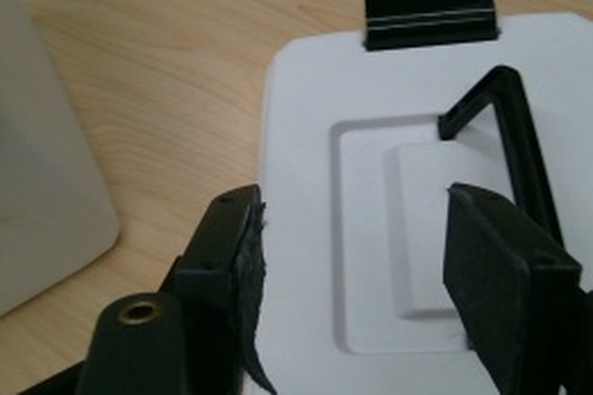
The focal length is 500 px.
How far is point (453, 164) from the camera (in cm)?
22.2
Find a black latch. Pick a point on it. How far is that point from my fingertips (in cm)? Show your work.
Where the fingertips would meet: pixel (354, 216), depth ≈ 11.2 cm
Black latch: pixel (428, 12), depth ≈ 25.0 cm
Forward = object depth - fingertip depth = 25.0 - 11.2 = 13.8 cm
Right of the fingertips ≈ 4.9 cm
Down from the fingertips ≈ -9.6 cm
Distance = sqrt(forward^2 + right^2 + down^2) = sqrt(13.8^2 + 4.9^2 + (-9.6)^2) = 17.5 cm
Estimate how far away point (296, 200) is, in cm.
22.5
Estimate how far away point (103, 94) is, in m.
0.31
